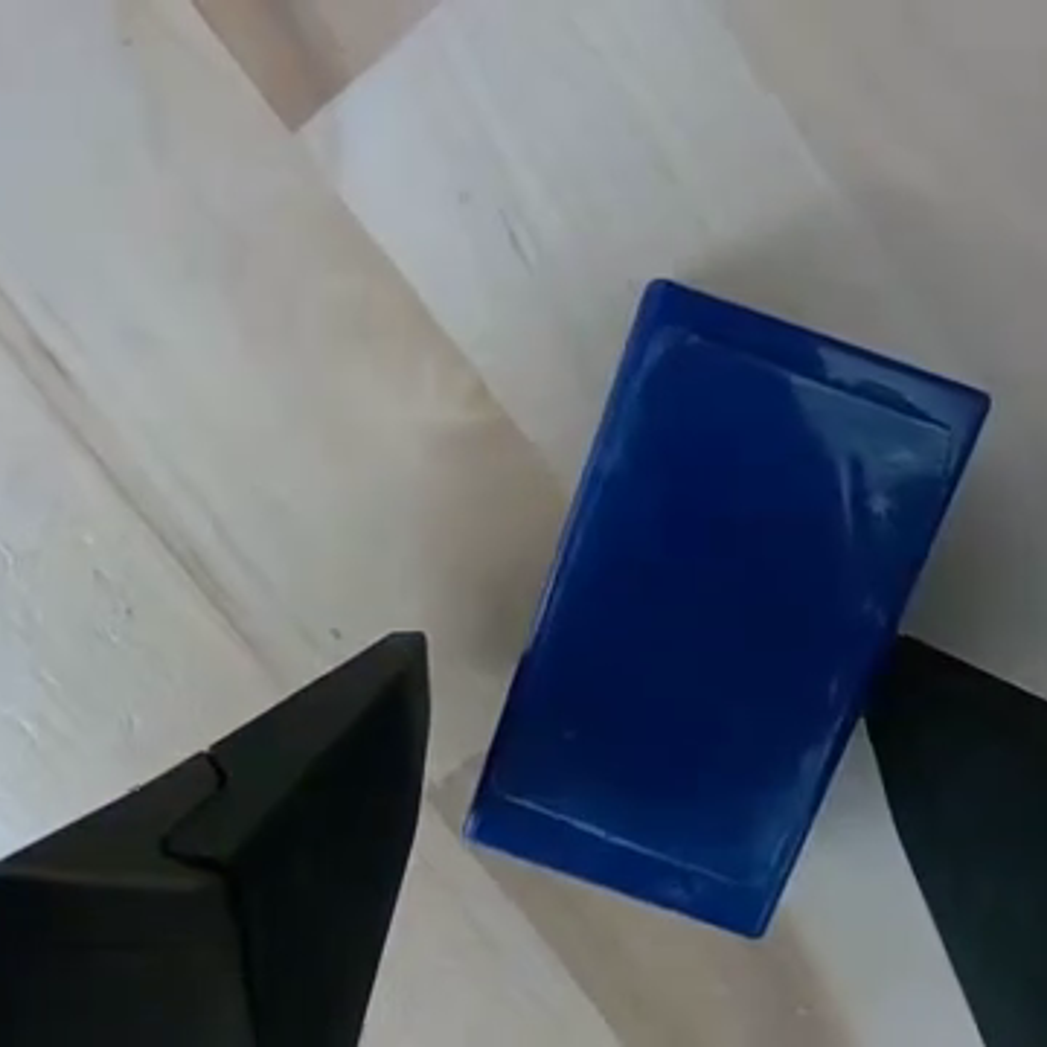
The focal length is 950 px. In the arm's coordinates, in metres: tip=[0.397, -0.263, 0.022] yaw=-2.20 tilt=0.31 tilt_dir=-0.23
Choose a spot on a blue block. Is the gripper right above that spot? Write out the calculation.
Blue block: pixel (737, 606)
Going straight down, the gripper lands at: (651, 695)
Gap right in the picture ≈ 0.009 m
Gap up in the picture ≈ 0.014 m
Picture right, in the arm's axes = (cos(yaw), sin(yaw)) = (cos(-2.20), sin(-2.20)) = (-0.589, -0.808)
Picture up, in the arm's axes = (-sin(yaw), cos(yaw)) = (0.808, -0.589)
Move = gap right · picture right + gap up · picture up = 0.009 · (-0.589, -0.808) + 0.014 · (0.808, -0.589) = (0.006, -0.016) m
Goal = tip + move = (0.397, -0.263) + (0.006, -0.016) = (0.403, -0.279) m
Length of the move = √(0.006² + (-0.016)²) = 0.017 m
Lined up (within 0.02 m)? 0.017 < 0.02, so yes
